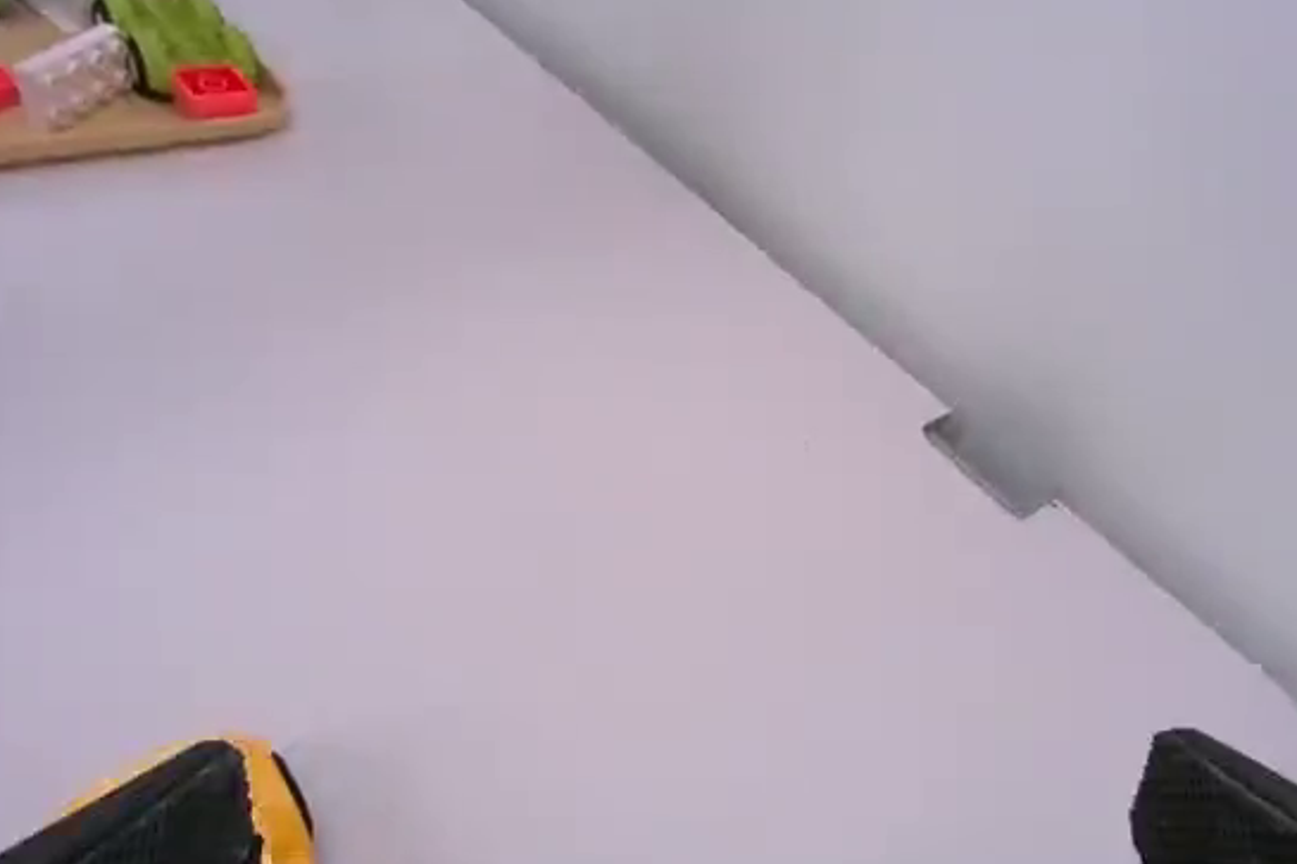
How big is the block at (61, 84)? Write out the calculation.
Physical size ≈ 5.6 cm
Edge pixels: (25, 103), (127, 52)
Apparent size = √((127 - 25)² + (103 - 52)²) = 114 px
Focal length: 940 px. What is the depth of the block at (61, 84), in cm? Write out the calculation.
Depth = focal length × physical size / apparent size = 940 × 5.6 / 114 = 46.2 cm
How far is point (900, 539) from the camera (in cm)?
39.4
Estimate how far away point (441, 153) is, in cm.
52.6
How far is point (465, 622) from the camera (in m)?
0.316
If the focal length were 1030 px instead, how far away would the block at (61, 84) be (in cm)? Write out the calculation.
Depth = focal length × physical size / apparent size = 1030 × 5.6 / 114 = 50.6 cm
